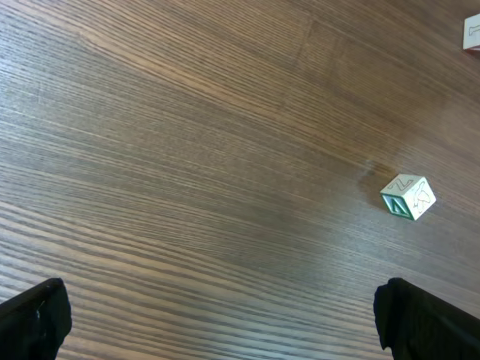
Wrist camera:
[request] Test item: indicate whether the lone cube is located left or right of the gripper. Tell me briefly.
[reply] The lateral correction needed for the lone cube is to the right.
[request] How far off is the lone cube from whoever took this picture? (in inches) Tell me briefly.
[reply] The lone cube has a depth from the camera of 11 inches.
